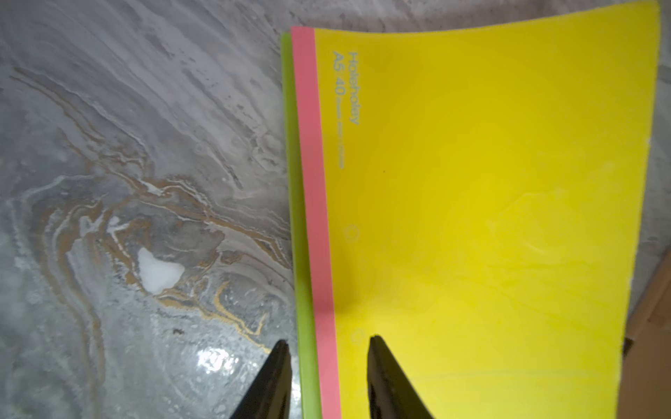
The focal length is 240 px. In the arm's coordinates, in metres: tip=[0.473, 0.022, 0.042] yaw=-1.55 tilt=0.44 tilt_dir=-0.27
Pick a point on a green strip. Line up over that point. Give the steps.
Green strip: at (308, 370)
Spot straight below the gripper: (325, 326)
Error right in the image ≈ -0.007 m
Error up in the image ≈ -0.022 m
Image right, in the arm's axes = (cos(yaw), sin(yaw)) = (cos(-1.55), sin(-1.55)) = (0.021, -1.000)
Image up, in the arm's axes = (-sin(yaw), cos(yaw)) = (1.000, 0.021)
Move = error right × image right + error up × image up = -0.007 × (0.021, -1.000) + (-0.022) × (1.000, 0.021) = (-0.022, 0.007) m
New position = tip + move = (0.473, 0.022) + (-0.022, 0.007) = (0.451, 0.029) m
Length of the move = √((-0.022)² + 0.007²) = 0.023 m
Lined up to begin with (within 0.02 m)? 0.023 ≥ 0.02, so no
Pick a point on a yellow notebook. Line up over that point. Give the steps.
Yellow notebook: at (474, 137)
Spot straight below the gripper: (325, 326)
Error right in the image ≈ 0.070 m
Error up in the image ≈ 0.084 m
Image right, in the arm's axes = (cos(yaw), sin(yaw)) = (cos(-1.55), sin(-1.55)) = (0.021, -1.000)
Image up, in the arm's axes = (-sin(yaw), cos(yaw)) = (1.000, 0.021)
Move = error right × image right + error up × image up = 0.070 × (0.021, -1.000) + 0.084 × (1.000, 0.021) = (0.085, -0.068) m
New position = tip + move = (0.473, 0.022) + (0.085, -0.068) = (0.558, -0.046) m
Length of the move = √(0.085² + (-0.068)²) = 0.109 m
Lined up to begin with (within 0.02 m)? 0.109 ≥ 0.02, so no
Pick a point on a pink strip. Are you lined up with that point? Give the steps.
Pink strip: at (301, 34)
Spot straight below the gripper: (325, 326)
Error right in the image ≈ -0.009 m
Error up in the image ≈ 0.121 m
Image right, in the arm's axes = (cos(yaw), sin(yaw)) = (cos(-1.55), sin(-1.55)) = (0.021, -1.000)
Image up, in the arm's axes = (-sin(yaw), cos(yaw)) = (1.000, 0.021)
Move = error right × image right + error up × image up = -0.009 × (0.021, -1.000) + 0.121 × (1.000, 0.021) = (0.121, 0.012) m
New position = tip + move = (0.473, 0.022) + (0.121, 0.012) = (0.594, 0.034) m
Length of the move = √(0.121² + 0.012²) = 0.122 m
Lined up (within 0.02 m)? 0.122 ≥ 0.02, so no
